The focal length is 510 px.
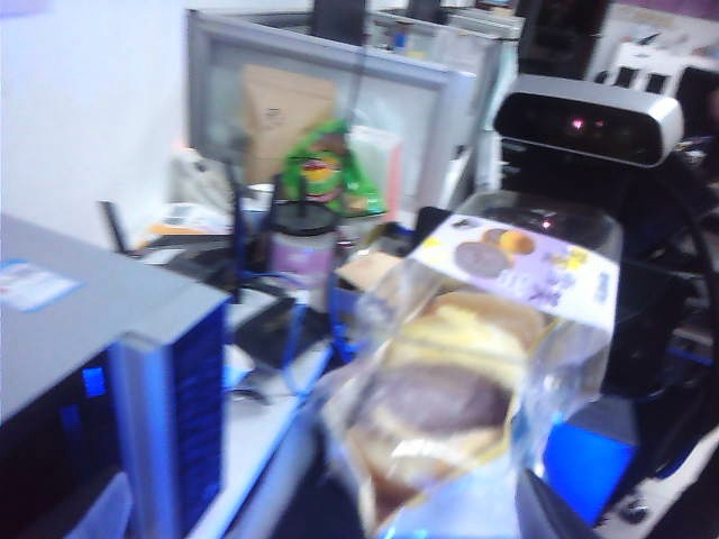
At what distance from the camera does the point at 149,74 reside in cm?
90.2

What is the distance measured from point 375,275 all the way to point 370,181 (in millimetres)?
268

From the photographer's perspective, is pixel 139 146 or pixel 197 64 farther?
pixel 197 64

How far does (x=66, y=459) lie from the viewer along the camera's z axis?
0.338m

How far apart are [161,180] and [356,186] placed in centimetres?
38.7

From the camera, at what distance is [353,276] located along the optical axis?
83.0cm

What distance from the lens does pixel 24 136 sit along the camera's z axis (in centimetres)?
69.5

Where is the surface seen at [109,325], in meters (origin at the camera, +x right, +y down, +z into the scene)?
(-0.176, 0.037, 0.348)

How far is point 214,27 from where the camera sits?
44.11 inches

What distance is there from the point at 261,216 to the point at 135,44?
34.6 centimetres

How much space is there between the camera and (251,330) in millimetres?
716

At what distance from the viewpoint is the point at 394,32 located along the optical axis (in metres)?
2.037

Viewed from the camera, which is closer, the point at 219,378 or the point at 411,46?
the point at 219,378

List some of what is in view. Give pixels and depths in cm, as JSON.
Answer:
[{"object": "microwave", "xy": [114, 372], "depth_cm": 35.3}]

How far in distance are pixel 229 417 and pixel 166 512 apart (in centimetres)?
21.0

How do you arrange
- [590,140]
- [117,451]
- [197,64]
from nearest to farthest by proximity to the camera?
1. [590,140]
2. [117,451]
3. [197,64]

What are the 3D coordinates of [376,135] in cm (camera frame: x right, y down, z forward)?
(1.5, -27.8, 104.4)

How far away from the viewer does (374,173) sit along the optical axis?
103.4cm
